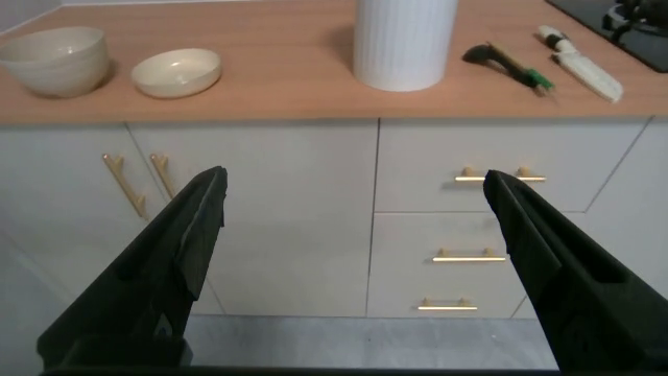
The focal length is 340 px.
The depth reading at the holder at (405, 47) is 44 cm.
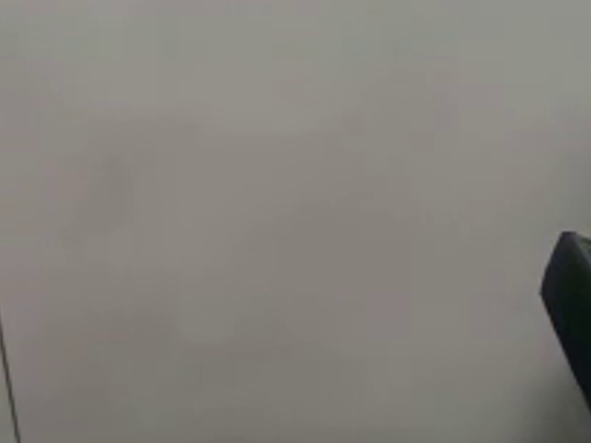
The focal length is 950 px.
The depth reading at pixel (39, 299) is 57 cm.
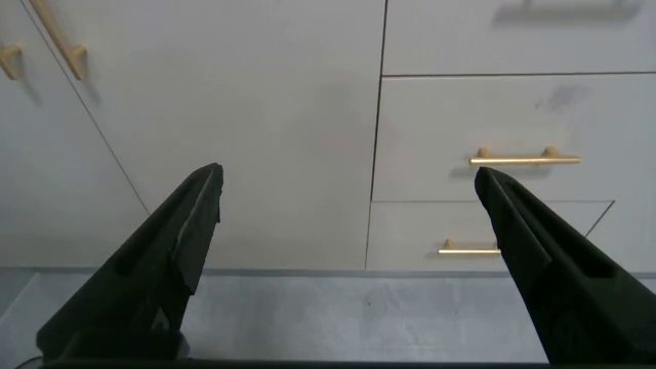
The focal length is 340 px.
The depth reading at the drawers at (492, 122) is 42 cm.
